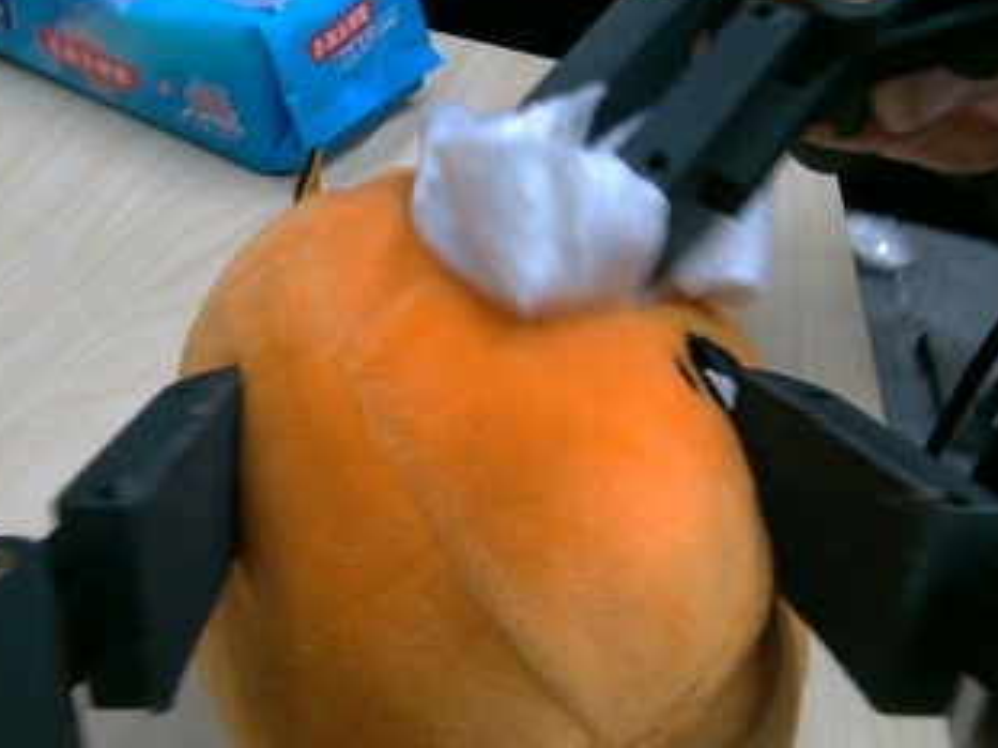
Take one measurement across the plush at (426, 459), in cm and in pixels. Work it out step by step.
Real span ≈ 5.9 cm
Opposite edges: (242, 459), (742, 459)
Span in pixels = 742 − 242 = 500 px
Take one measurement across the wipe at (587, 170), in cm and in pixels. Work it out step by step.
Real span ≈ 2.7 cm
Opposite edges: (582, 88), (596, 306)
Span in pixels = √((596 − 582)² + (306 − 88)²) = 218 px
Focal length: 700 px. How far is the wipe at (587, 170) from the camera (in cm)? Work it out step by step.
Depth = focal length × real span ÷ span in pixels = 700 × 2.7 ÷ 218 = 8.7 cm
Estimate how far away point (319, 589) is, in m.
0.073
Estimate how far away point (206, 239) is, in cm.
26.6
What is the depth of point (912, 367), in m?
1.242
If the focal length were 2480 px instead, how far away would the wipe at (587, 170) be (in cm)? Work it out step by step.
Depth = focal length × real span ÷ span in pixels = 2480 × 2.7 ÷ 218 = 30.7 cm
